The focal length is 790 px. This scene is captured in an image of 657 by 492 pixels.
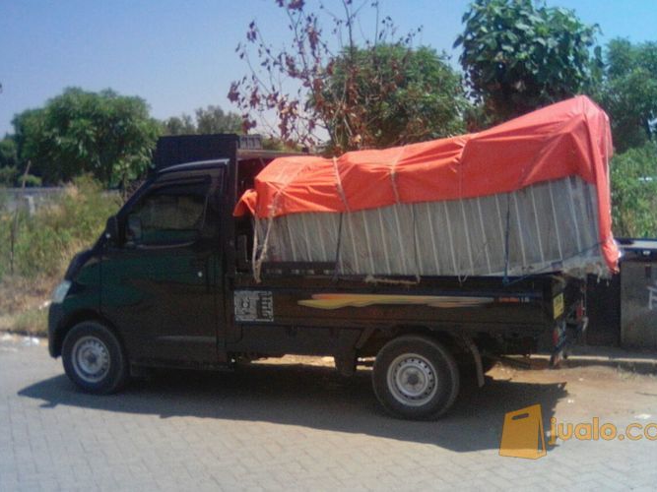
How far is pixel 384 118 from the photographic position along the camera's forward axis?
11.4m

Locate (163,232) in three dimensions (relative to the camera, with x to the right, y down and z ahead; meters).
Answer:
(-1.64, -0.13, 7.89)

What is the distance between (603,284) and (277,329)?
3.95 m

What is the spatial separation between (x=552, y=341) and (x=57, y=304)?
501 cm

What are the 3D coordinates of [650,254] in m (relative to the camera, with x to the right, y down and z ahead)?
(3.55, 0.09, 8.72)

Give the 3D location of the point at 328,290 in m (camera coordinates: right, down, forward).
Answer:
(0.00, 0.40, 7.10)

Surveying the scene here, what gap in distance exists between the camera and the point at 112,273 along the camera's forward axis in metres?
8.04

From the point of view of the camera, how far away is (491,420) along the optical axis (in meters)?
6.96

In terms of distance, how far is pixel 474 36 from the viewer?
915cm

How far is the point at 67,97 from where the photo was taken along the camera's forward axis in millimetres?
33792

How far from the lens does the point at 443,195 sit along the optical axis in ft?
21.6

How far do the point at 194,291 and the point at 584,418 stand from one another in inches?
148

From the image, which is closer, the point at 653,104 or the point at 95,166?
the point at 653,104

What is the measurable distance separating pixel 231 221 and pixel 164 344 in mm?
1439

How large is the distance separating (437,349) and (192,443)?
2.21 meters

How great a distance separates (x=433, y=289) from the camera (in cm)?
674

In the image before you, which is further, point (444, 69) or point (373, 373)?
point (444, 69)

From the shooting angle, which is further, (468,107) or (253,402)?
(468,107)

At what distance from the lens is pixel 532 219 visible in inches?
249

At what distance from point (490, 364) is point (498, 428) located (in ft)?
3.26

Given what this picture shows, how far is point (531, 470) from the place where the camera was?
5717mm

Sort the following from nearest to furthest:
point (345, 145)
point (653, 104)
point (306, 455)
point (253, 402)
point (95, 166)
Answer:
point (306, 455)
point (253, 402)
point (345, 145)
point (653, 104)
point (95, 166)

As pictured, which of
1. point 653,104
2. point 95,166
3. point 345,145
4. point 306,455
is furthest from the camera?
point 95,166
